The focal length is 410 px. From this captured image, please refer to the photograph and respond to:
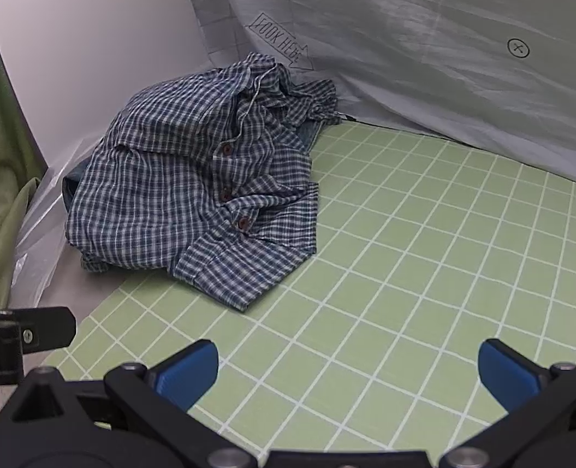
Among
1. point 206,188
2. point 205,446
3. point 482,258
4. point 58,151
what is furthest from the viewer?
point 58,151

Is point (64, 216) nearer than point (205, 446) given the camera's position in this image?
No

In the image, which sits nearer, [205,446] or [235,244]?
[205,446]

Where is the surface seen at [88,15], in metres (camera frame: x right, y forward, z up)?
(-0.297, 0.469, 0.308)

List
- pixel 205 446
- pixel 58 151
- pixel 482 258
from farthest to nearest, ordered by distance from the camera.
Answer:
pixel 58 151, pixel 482 258, pixel 205 446

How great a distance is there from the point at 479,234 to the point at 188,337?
0.293 meters

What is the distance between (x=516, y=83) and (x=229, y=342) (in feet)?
1.329

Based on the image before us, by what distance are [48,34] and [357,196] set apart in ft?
1.549

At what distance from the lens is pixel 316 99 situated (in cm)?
56.1

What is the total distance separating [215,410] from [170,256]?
0.150m

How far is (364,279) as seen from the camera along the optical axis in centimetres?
35.9

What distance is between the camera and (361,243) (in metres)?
0.390

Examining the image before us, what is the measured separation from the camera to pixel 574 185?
0.394 metres

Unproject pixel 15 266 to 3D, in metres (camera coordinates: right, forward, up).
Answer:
(-0.333, 0.408, -0.035)

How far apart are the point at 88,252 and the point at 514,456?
0.399 metres

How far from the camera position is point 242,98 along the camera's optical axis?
399 millimetres

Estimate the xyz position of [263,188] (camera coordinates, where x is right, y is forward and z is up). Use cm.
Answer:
(-2.6, 41.7, 4.7)

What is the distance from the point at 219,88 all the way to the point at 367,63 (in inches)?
8.25

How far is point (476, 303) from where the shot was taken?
314mm

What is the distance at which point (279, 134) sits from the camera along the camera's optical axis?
0.441 meters

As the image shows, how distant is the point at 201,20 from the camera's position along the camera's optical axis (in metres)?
0.599

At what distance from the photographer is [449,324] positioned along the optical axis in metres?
0.307

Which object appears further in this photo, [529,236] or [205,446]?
[529,236]
